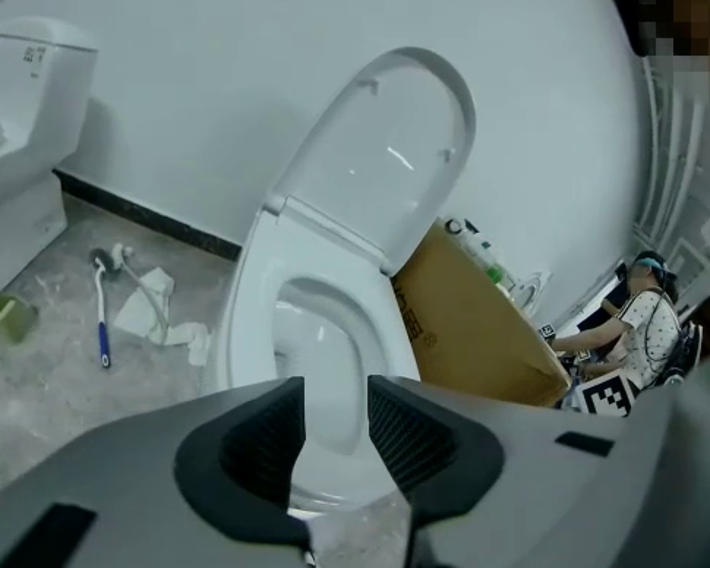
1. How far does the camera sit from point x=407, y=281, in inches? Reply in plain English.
Point x=407, y=281 lies at roughly 24.0 in from the camera.
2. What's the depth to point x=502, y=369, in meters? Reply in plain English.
The camera is separated from point x=502, y=369 by 0.363 m.
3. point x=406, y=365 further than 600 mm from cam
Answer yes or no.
no
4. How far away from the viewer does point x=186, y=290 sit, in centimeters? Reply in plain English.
The distance from the camera to point x=186, y=290 is 66.4 cm.
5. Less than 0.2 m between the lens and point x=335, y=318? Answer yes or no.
no
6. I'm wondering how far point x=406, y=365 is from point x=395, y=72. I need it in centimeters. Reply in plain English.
As the crow flies, point x=395, y=72 to point x=406, y=365 is 63.0 cm.
